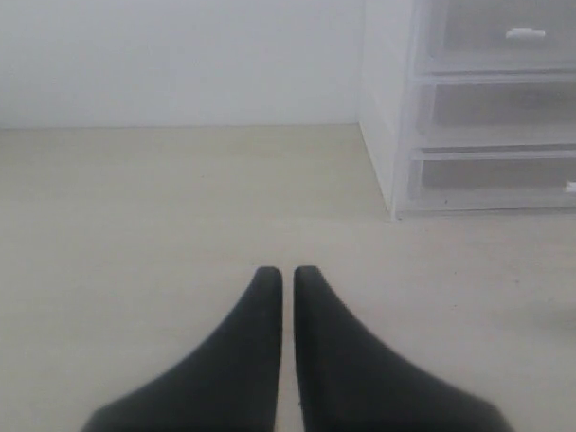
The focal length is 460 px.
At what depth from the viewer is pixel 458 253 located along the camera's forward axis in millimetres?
431

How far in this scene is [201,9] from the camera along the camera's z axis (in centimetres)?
59.5

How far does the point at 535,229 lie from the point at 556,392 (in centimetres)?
19.1

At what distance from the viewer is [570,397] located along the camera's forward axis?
0.308m

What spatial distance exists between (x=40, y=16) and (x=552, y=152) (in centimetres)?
62.6

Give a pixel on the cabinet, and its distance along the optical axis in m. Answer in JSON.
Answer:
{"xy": [394, 100], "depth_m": 0.449}

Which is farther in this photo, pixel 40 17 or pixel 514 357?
pixel 40 17

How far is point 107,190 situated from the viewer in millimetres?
538

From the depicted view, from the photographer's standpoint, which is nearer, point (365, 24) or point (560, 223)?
point (560, 223)

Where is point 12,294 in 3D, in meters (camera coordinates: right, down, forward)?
(-0.230, 0.065, 0.399)

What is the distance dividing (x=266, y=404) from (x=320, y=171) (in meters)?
0.516

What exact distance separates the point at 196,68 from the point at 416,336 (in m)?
0.467

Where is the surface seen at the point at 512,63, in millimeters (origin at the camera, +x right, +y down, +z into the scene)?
(194, -133, 401)

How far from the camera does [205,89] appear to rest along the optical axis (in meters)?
0.656

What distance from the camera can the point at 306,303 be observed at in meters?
0.094

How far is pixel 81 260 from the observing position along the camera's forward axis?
434 mm

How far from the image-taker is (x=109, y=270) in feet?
1.381

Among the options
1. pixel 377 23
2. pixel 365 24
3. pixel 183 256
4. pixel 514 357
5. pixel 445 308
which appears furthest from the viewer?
pixel 365 24
